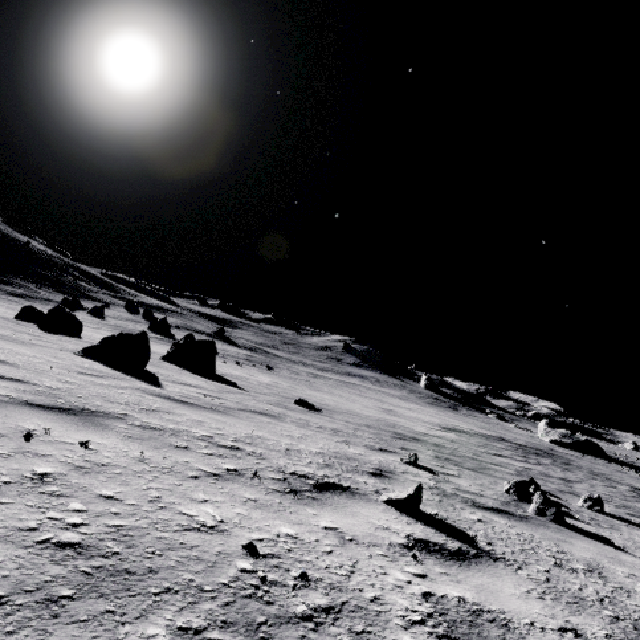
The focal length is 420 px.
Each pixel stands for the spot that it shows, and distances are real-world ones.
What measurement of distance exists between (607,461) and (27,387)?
2133 inches

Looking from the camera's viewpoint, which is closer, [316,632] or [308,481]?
[316,632]

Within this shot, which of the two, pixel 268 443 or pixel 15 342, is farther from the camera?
pixel 15 342

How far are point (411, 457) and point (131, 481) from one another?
16.2 ft

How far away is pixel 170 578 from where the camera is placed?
4.85 ft

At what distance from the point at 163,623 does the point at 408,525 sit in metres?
2.17

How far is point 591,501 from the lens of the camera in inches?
307

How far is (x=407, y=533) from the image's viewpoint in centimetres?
284

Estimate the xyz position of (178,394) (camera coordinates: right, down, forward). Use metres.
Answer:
(-2.21, 1.18, 6.63)

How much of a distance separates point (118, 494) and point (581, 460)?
36.4 meters

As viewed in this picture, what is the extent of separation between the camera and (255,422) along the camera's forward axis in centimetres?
601

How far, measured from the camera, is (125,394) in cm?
508

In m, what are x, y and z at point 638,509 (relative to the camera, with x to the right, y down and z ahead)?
(8.41, 5.06, 11.66)

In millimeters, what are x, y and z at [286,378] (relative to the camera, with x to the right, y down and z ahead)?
(-2043, 3637, 25902)

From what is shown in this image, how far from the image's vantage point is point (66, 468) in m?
2.18

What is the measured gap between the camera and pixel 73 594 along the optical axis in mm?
1253

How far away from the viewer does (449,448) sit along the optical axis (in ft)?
42.7

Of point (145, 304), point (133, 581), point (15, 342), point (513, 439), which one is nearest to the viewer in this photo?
point (133, 581)

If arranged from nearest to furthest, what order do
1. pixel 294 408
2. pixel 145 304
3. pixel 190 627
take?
pixel 190 627 → pixel 294 408 → pixel 145 304

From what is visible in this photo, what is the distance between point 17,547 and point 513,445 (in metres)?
28.1

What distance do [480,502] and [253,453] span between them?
8.85 feet

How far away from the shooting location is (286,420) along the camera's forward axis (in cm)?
739

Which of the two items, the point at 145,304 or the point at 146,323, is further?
the point at 145,304
